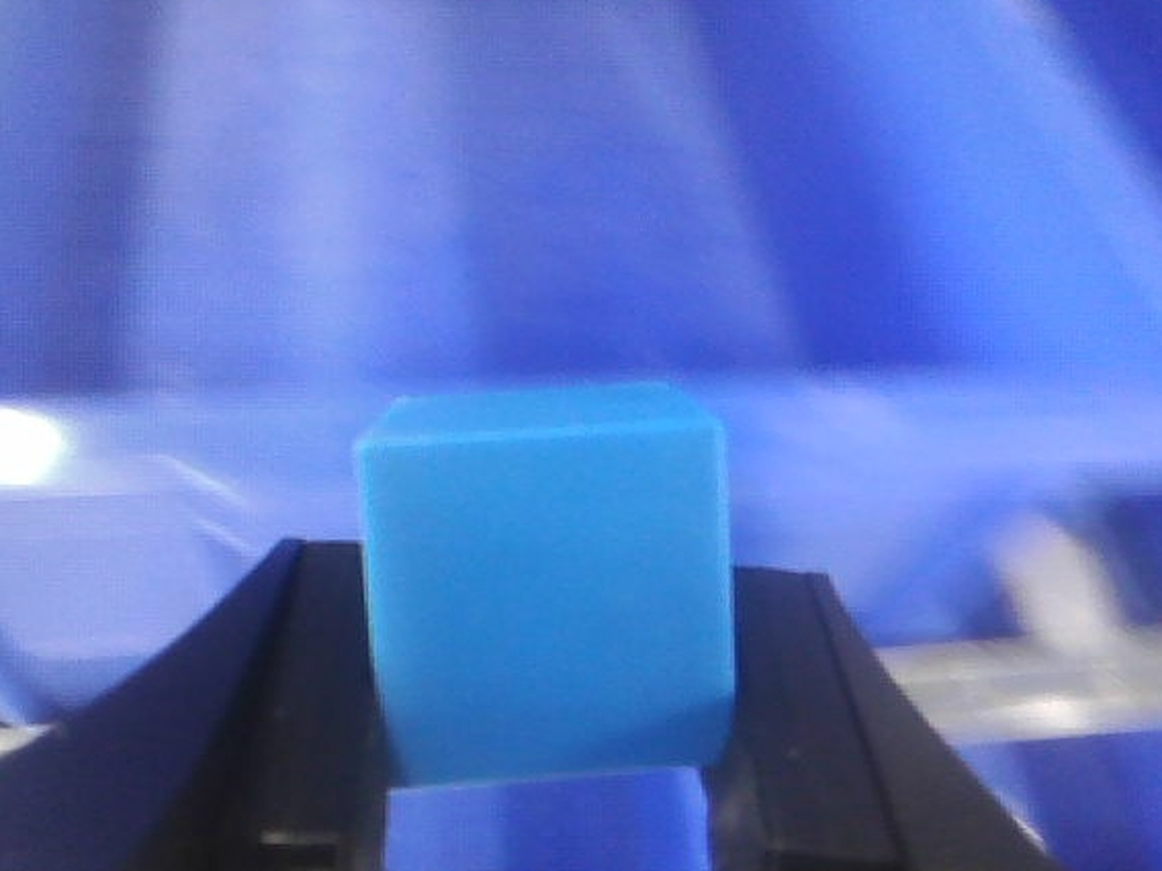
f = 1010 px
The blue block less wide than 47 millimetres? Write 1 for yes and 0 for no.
1

